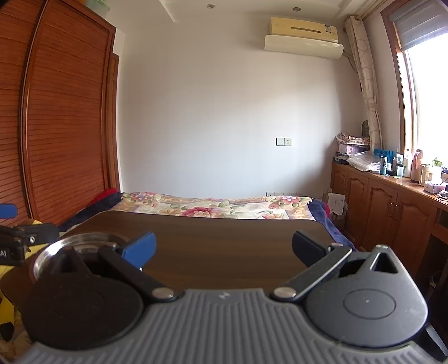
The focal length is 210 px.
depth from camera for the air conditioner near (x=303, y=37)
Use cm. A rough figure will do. The depth is 164 centimeters.
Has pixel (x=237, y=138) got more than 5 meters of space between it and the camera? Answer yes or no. no
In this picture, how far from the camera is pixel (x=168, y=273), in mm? Roughly 313 millimeters.
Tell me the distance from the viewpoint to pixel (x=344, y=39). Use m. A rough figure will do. Looks like 1.68 meters.
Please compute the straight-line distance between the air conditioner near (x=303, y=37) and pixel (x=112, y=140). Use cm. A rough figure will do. They're about 238 centimeters apart.
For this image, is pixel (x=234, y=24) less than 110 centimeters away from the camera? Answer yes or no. no
